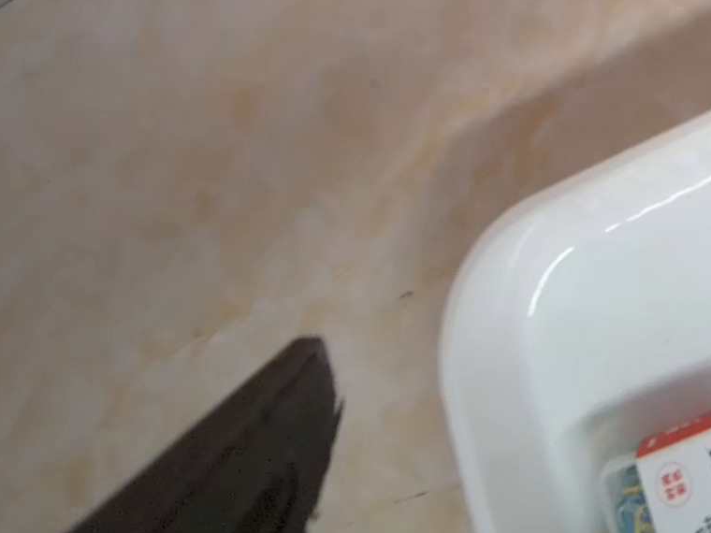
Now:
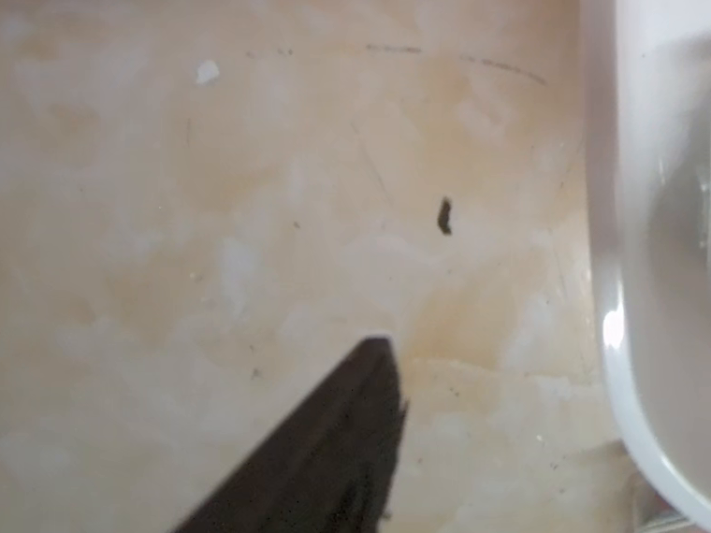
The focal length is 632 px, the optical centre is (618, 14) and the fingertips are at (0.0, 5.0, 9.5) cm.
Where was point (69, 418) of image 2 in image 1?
out of view
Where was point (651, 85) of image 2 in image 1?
[565, 462]
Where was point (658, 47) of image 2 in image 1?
[562, 433]
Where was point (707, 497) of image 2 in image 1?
out of view
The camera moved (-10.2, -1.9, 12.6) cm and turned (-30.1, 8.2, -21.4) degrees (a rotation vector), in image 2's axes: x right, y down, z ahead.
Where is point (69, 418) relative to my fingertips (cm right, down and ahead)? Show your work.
In image 1: out of view, so can't triangulate
Depth ≈ 17.9 cm
Right of the camera ≈ -15.6 cm
Down from the camera ≈ 10.8 cm
Offset = (right, down, depth) - fingertips = (-15.6, 10.8, 17.9) - (0.0, 5.0, 9.5) = (-15.6, 5.8, 8.4) cm
Would the fingertips close on that exact spot? no
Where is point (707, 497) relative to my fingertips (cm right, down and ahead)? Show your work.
In image 1: out of view, so can't triangulate
Depth ≈ 12.3 cm
Right of the camera ≈ 1.7 cm
Down from the camera ≈ 8.8 cm
Offset = (right, down, depth) - fingertips = (1.7, 8.8, 12.3) - (0.0, 5.0, 9.5) = (1.7, 3.8, 2.8) cm
Would the fingertips close on that exact spot? no
